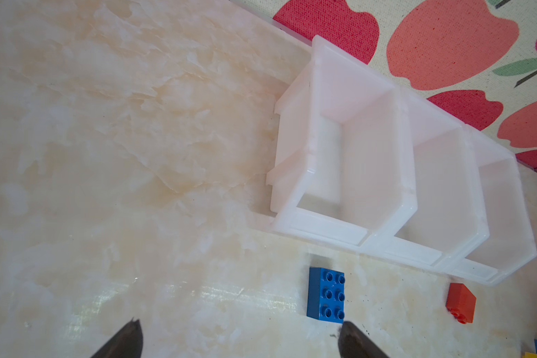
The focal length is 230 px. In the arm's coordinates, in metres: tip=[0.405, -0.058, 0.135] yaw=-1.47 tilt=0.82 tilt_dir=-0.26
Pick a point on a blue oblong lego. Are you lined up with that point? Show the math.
Blue oblong lego: pixel (326, 295)
Spot straight below the gripper: (188, 301)
Error right in the picture: about 0.136 m
Error up in the picture: about 0.002 m
Picture right, in the arm's axes = (cos(yaw), sin(yaw)) = (cos(-1.47), sin(-1.47)) = (0.101, -0.995)
Picture up, in the arm's axes = (-sin(yaw), cos(yaw)) = (0.995, 0.101)
Move = error right * picture right + error up * picture up = 0.136 * (0.101, -0.995) + 0.002 * (0.995, 0.101) = (0.016, -0.135) m
Goal = tip + move = (0.405, -0.058) + (0.016, -0.135) = (0.421, -0.193) m
Distance to move = sqrt(0.016^2 + (-0.135)^2) = 0.136 m
Lined up (within 0.02 m)? 0.136 >= 0.02, so no
